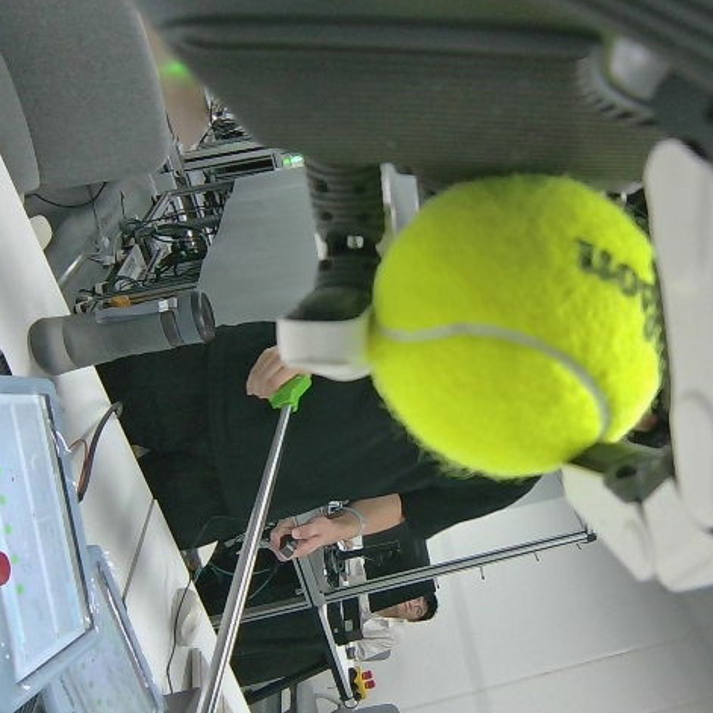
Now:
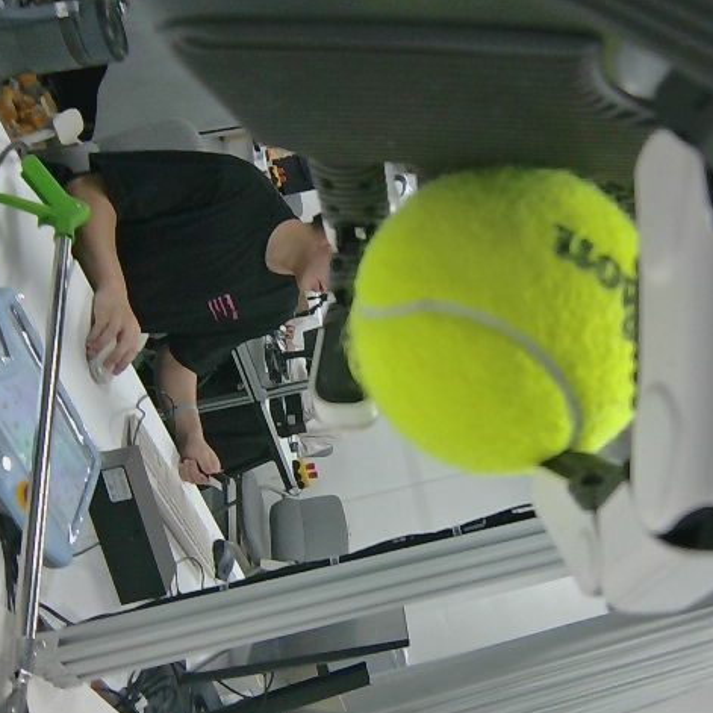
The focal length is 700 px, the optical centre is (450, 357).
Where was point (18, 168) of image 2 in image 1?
[114, 428]
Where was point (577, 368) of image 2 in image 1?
moved
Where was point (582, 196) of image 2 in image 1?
moved
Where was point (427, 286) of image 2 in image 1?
moved
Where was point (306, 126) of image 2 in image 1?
on the gripper
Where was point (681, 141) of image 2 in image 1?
on the gripper
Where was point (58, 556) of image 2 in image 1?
out of view
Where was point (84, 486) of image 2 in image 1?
out of view
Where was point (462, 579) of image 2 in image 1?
out of view
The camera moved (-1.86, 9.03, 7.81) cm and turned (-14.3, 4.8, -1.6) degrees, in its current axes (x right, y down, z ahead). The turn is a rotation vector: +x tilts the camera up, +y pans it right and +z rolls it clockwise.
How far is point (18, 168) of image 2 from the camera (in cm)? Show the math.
Same point in image 1: (114, 428)
Lens distortion: small
With the camera's turn undone = (114, 428) rotated by (14.3, -4.8, 1.6) degrees = (36, 241)
Disparity in y = 241 − 168 = 73 px
Pixels from centre = 241 − 357 = -116 px
Depth = (focal length × move down − pixels from centre × move ahead) / disparity = (700 × 9.03 − (-116) × 7.81) / 73 = (6321 − (-905.96)) / 73 = 7226.96 / 73 = 99.0 cm
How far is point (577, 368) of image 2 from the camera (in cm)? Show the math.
Same point in image 1: it moved, so can't triangulate
Depth ≈ 11.0 cm
